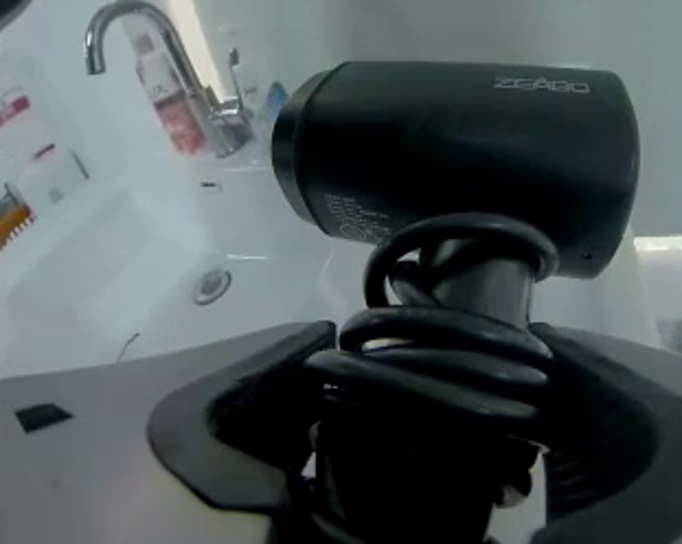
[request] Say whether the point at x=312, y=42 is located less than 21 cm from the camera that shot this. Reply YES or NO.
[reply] NO
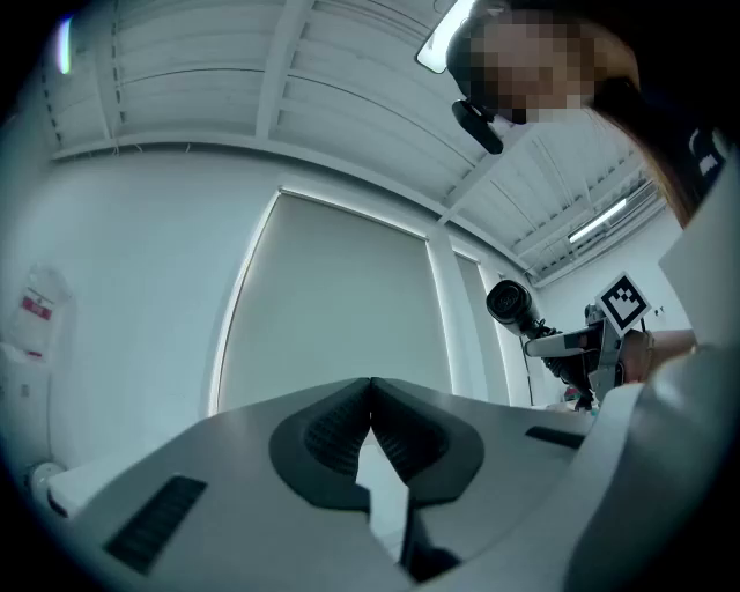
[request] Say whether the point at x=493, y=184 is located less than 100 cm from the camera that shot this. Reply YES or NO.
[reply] NO
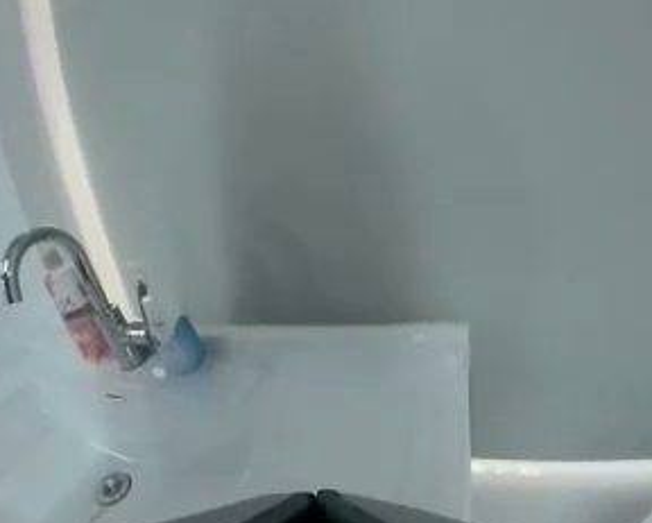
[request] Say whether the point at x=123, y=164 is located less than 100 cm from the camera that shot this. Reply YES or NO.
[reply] YES
